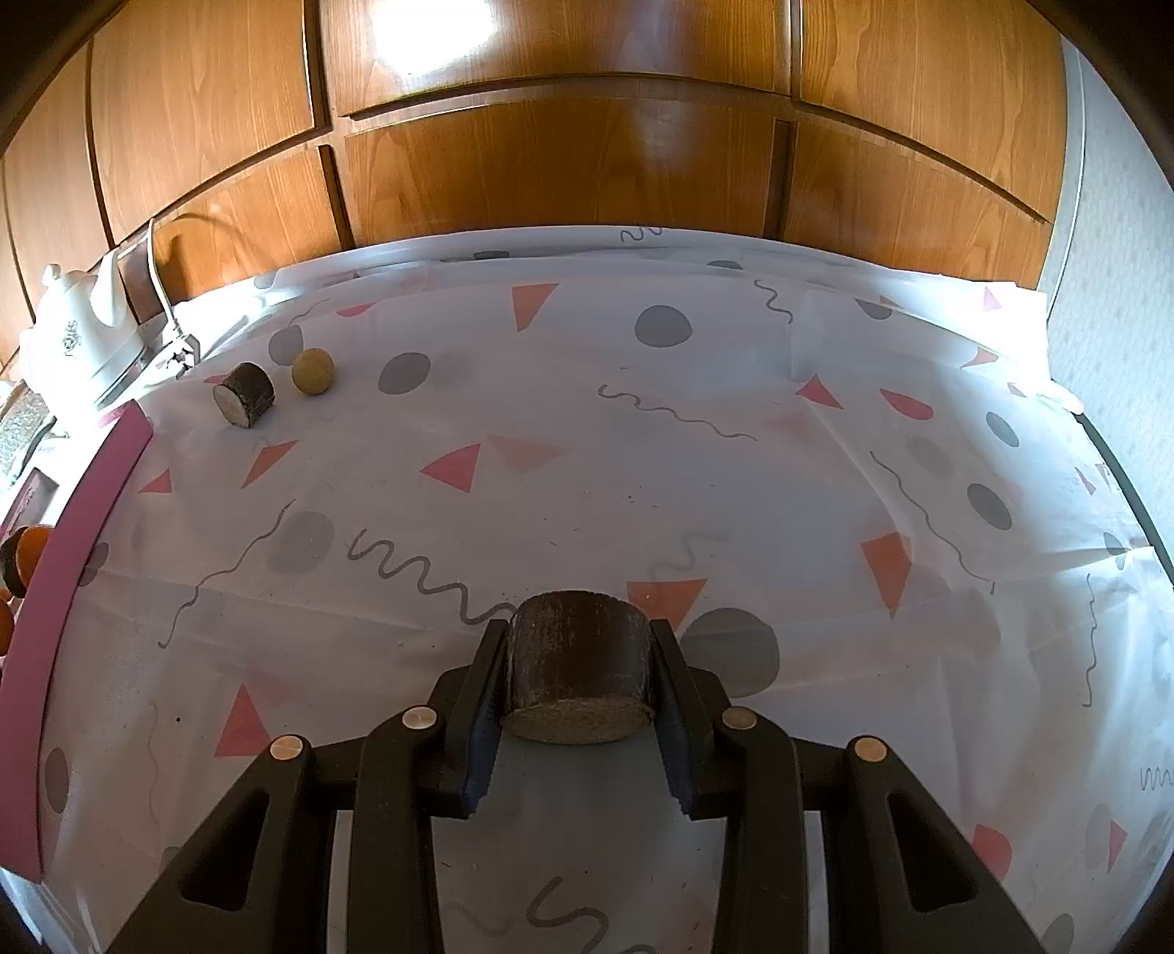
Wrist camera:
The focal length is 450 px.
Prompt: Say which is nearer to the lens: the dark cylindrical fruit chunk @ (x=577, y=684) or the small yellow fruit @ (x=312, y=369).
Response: The dark cylindrical fruit chunk

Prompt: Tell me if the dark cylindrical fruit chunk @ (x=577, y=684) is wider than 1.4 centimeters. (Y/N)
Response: Y

